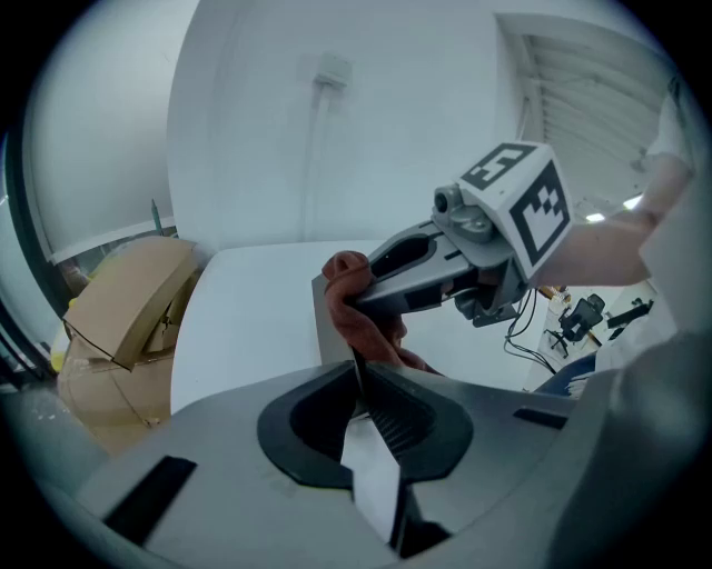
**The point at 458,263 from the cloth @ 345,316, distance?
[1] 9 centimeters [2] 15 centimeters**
1

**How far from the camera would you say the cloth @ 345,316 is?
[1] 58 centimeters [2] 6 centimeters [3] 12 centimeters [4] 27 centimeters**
3

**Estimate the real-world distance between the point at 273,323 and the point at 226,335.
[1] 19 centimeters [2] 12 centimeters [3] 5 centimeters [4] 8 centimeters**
4

